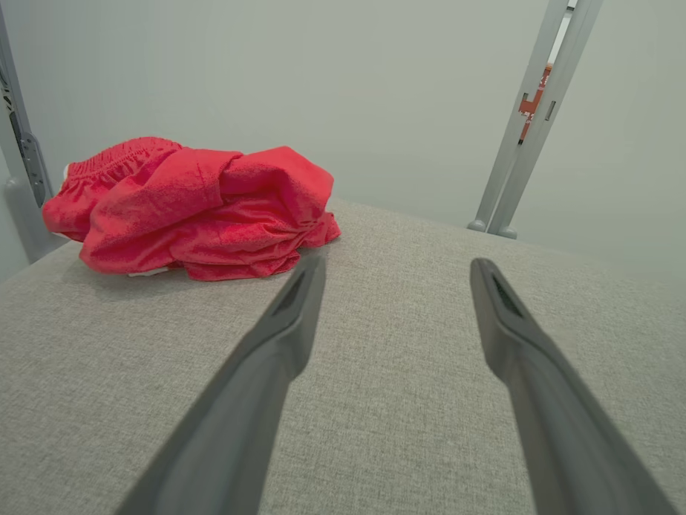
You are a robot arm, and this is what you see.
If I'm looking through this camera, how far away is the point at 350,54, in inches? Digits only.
25.1
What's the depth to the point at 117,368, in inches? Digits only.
9.0
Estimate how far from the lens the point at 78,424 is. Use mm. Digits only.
200
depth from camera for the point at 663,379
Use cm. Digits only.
24.6
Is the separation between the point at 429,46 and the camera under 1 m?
Yep.
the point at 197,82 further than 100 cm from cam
Nope.
